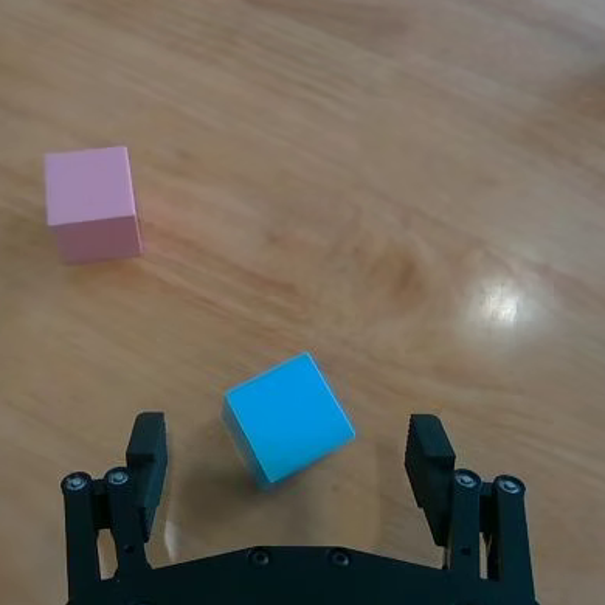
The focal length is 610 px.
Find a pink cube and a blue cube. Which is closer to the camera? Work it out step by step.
Pink cube: pixel (92, 203), depth ≈ 20.9 cm
Blue cube: pixel (289, 416), depth ≈ 18.2 cm
Compare the depths: 18.2 < 20.9
Closer to the camera: blue cube
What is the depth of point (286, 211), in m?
0.250
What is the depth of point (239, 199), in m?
0.251
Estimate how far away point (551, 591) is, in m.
0.197
